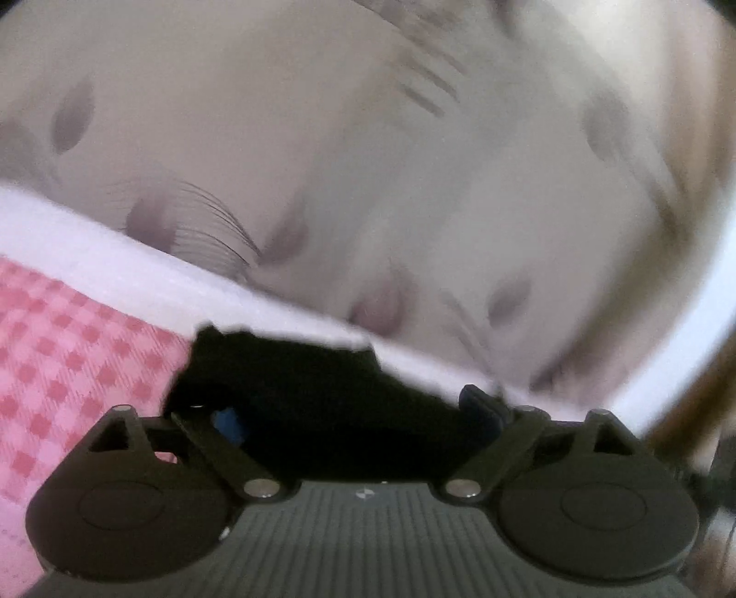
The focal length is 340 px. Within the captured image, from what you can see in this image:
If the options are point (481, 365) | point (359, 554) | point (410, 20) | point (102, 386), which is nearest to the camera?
point (359, 554)

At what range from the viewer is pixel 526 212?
0.29m

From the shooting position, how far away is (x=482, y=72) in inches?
8.45

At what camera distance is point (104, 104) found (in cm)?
19.5

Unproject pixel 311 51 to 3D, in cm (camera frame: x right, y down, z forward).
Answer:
(-3.9, -18.8, 20.1)

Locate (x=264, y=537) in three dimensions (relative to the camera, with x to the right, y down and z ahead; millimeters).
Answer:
(-17, 39, 45)

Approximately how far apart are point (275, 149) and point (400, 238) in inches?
5.18

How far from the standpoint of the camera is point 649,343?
16.14 inches

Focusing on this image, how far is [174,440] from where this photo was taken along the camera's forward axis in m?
0.08

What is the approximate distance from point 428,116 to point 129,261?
0.906ft

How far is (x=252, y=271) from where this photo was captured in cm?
29.8

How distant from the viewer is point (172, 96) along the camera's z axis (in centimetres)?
20.6

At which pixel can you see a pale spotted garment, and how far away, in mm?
(368, 161), 252 mm

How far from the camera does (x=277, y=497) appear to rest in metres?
0.06

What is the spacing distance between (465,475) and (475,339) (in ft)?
1.09

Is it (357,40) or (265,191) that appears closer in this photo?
(357,40)

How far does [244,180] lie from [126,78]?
152 millimetres

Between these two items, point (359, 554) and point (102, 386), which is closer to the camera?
point (359, 554)
